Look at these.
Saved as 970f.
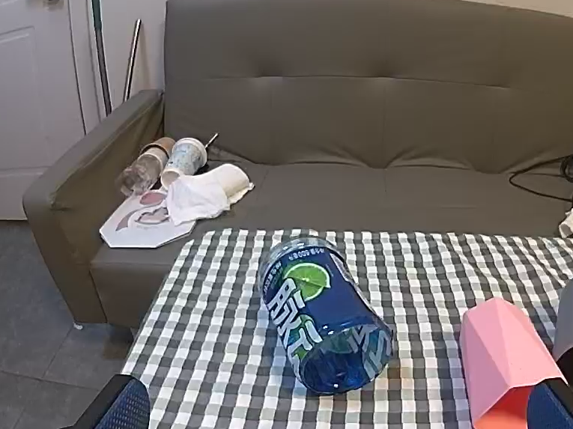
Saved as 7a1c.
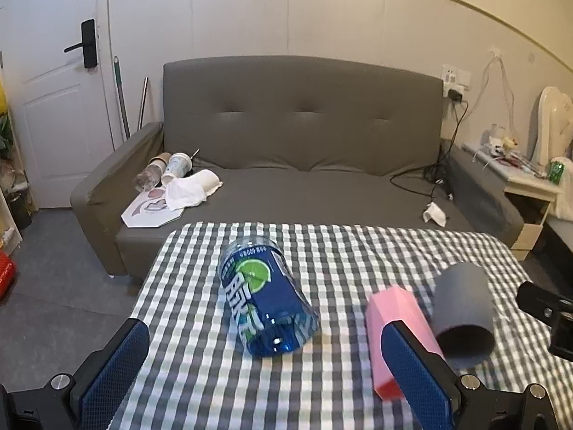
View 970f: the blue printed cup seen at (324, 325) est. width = 0.065 m
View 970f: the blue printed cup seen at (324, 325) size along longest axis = 0.121 m
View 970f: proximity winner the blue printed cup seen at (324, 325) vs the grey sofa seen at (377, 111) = the blue printed cup
